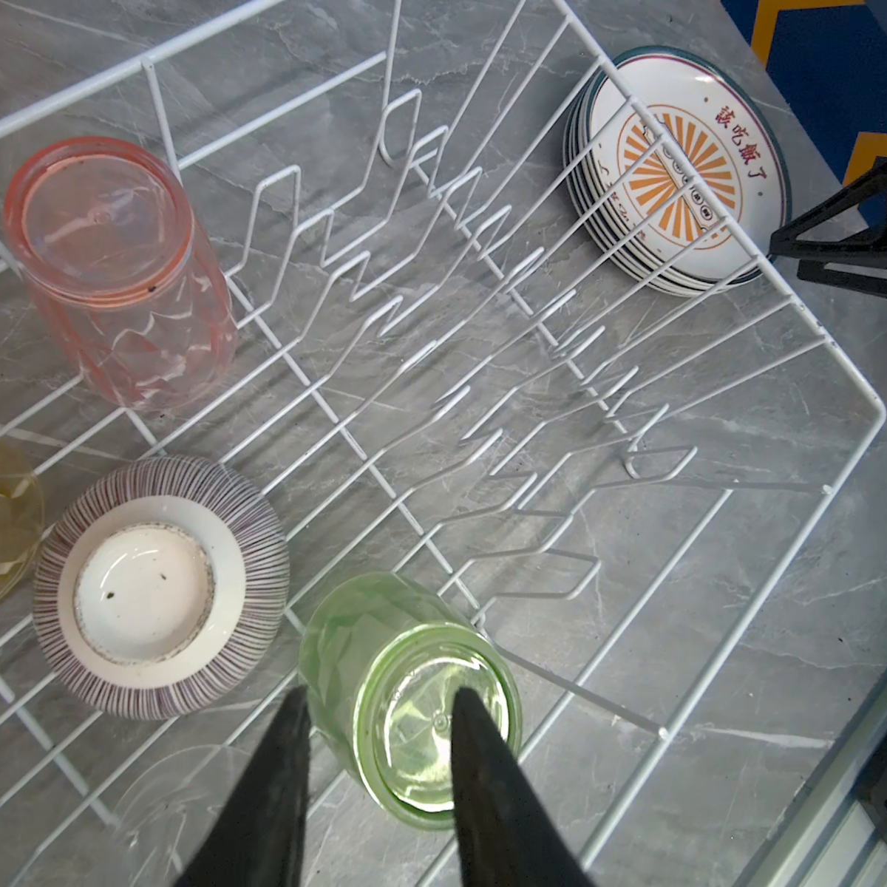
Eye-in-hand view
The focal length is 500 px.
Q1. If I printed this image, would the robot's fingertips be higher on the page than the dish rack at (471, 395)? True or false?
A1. false

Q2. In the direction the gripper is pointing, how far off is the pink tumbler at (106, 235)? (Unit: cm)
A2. 12.9 cm

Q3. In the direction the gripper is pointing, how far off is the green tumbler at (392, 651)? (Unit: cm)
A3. 6.4 cm

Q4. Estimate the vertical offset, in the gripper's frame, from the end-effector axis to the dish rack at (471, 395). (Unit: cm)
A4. down by 3.8 cm

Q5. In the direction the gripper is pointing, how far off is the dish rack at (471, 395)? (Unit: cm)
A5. 24.2 cm

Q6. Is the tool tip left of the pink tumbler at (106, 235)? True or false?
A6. false

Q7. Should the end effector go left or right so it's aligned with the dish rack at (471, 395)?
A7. right

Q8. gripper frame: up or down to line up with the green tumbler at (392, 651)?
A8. down

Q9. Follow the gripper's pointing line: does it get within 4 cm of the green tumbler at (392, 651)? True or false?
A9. false

